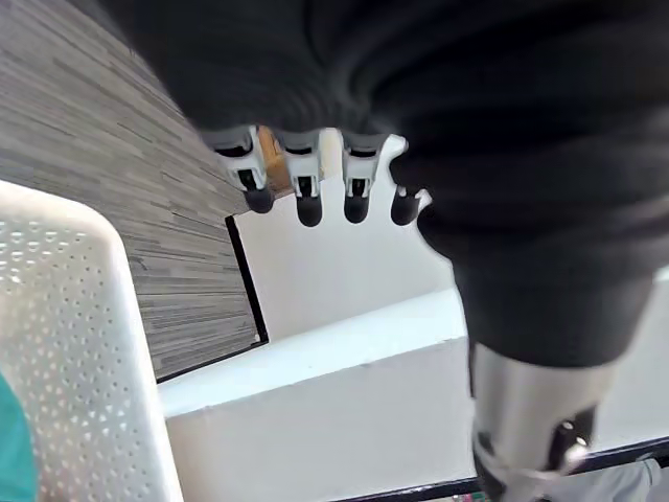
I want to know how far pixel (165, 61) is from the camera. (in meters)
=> 0.066 meters
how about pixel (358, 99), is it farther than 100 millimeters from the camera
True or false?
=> False
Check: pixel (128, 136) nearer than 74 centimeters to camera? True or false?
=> False
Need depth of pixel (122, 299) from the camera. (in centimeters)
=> 21.2 centimeters
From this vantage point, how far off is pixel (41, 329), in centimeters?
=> 19.5 centimeters
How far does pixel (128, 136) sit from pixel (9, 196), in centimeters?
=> 119.4 centimeters
